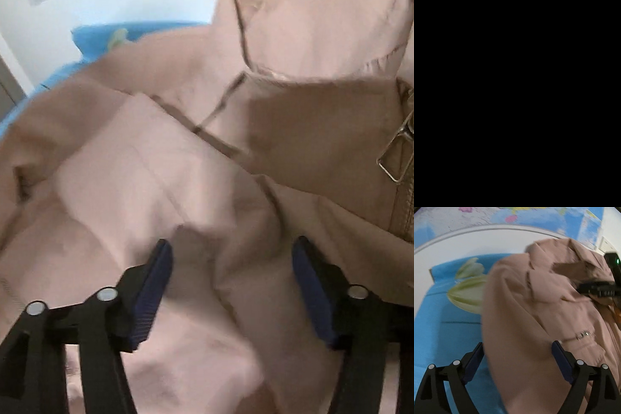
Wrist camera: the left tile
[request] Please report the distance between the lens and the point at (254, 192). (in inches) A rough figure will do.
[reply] That's 5 in.
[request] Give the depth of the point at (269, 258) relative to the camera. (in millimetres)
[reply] Maybe 113 mm.
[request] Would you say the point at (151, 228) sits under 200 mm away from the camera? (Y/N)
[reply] Y
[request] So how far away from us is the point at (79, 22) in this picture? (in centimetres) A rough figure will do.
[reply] It's about 35 cm away.
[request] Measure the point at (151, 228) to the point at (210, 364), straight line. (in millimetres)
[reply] Just about 70 mm.
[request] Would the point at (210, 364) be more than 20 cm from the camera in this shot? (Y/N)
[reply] N
